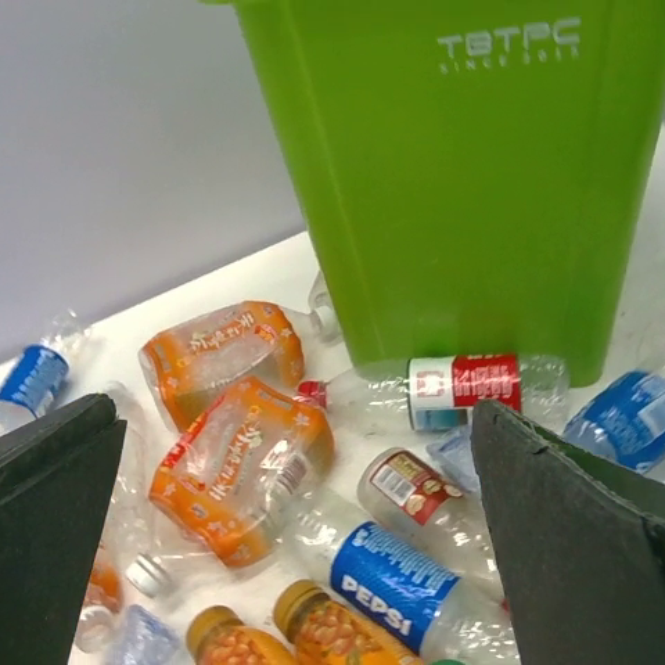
Does the TCP fall short of the red label located at x=408, y=481 after 0.06 m along its heading? Return a boolean.
True
The red label located at x=408, y=481 sideways from the fingers: how far in metres?
0.074 m right
